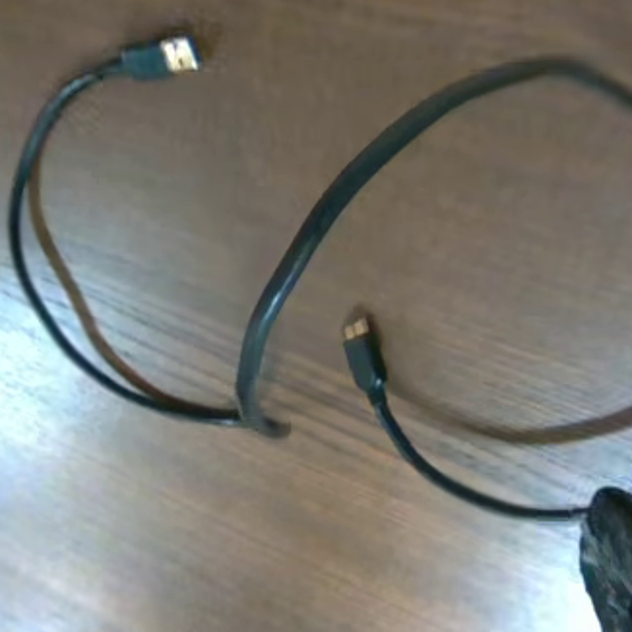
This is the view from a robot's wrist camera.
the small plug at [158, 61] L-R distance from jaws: left: 5.3 cm
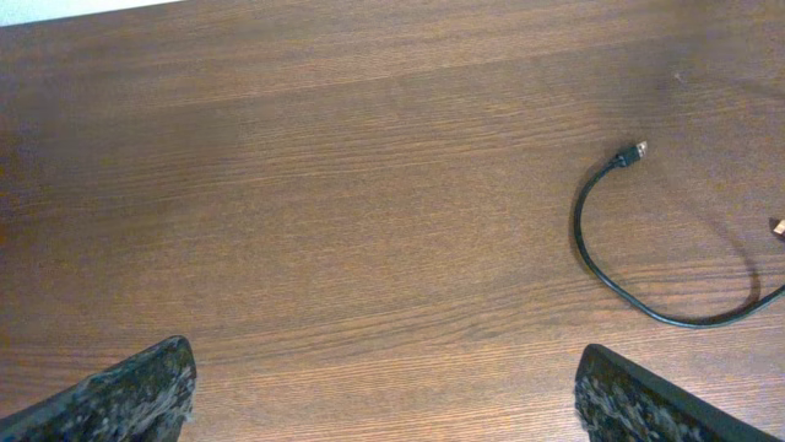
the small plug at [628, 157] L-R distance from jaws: right: 22.3 cm
